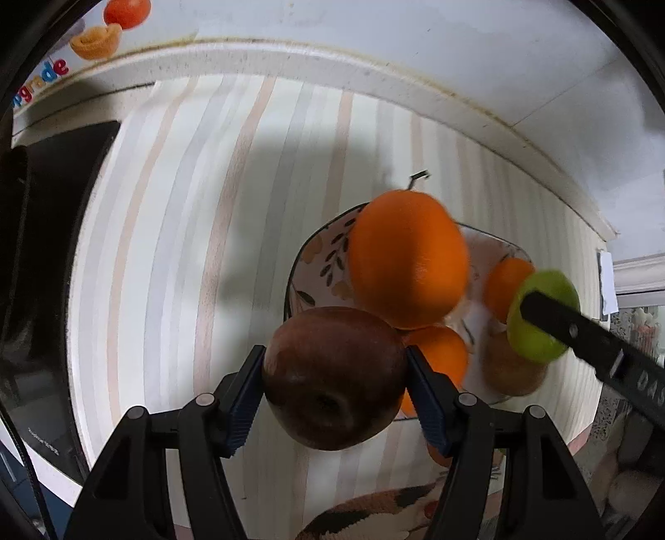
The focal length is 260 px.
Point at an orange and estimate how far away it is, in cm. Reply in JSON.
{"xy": [407, 250], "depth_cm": 12.4}
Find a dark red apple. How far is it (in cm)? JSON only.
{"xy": [333, 364], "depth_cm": 7.4}
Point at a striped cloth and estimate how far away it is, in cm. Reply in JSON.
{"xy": [220, 173], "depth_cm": 17.9}
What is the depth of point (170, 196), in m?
0.167
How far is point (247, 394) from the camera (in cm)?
7.4
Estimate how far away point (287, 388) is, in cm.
7.6
